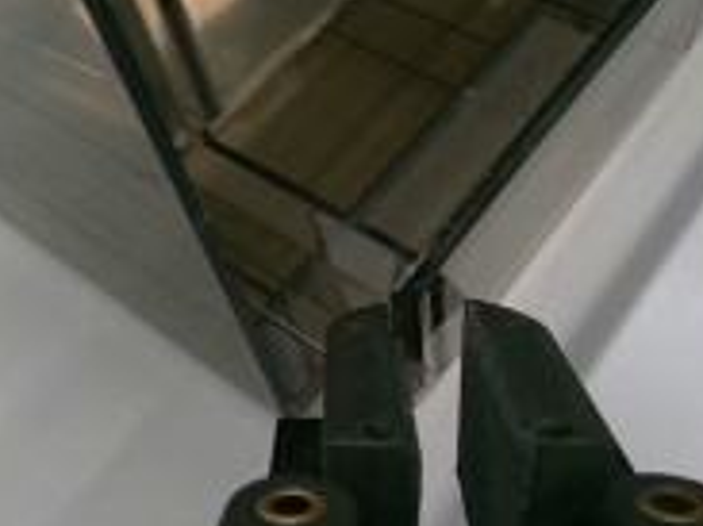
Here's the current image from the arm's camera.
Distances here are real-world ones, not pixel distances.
Prompt: What's the straight distance from the spot at column 5, row 309 over to the spot at column 13, row 182?
Response: 38 mm

Prompt: How far does the camera sit from the spot at column 597, row 220?
Response: 173 mm

Prompt: Answer this for the image: the spot at column 651, row 109 closer to the camera than the spot at column 13, row 182?
Response: Nope

Prompt: If I'm looking through this camera, how far away is the spot at column 5, row 309?
Response: 176 mm

Prompt: How far into the scene is the spot at column 220, row 282, counting from the camera?
Response: 97 mm

Prompt: How far from the spot at column 170, row 454 is the spot at column 597, row 220?
Response: 97 mm

